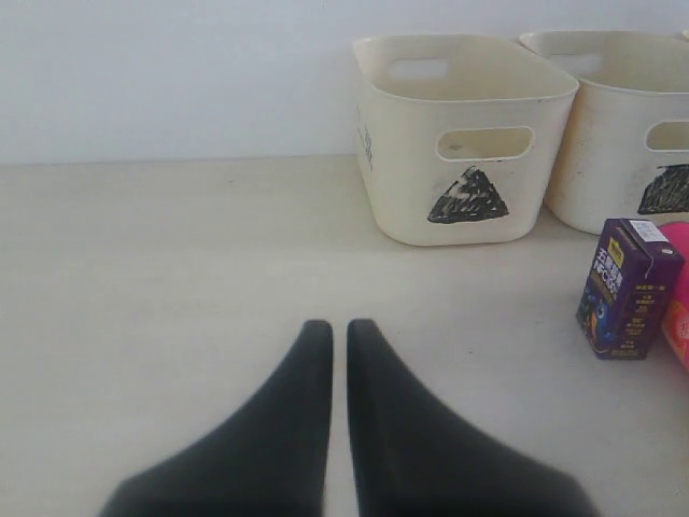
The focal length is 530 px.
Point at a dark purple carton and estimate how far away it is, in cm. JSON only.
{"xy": [637, 264], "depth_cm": 32.8}
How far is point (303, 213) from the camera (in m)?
0.565
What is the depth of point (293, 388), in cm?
8.4
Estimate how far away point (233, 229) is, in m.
0.536
